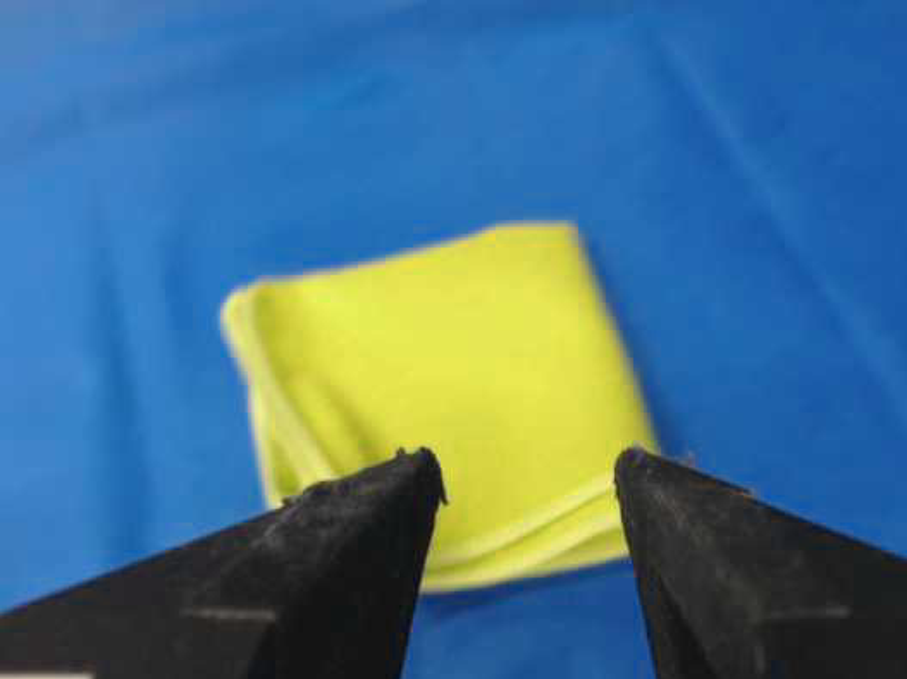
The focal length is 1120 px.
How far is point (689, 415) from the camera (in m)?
0.406
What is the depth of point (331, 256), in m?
0.465
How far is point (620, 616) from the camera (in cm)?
35.9
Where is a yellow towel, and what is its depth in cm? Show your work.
Pixel: (472, 348)
Opposite edges: (259, 461), (631, 375)
Apparent size = √((631 − 259)² + (461 − 375)²) = 382 px
True size ≈ 13.8 cm
Distance = focal length × true size ÷ apparent size = 1120 × 13.8 ÷ 382 = 40.5 cm
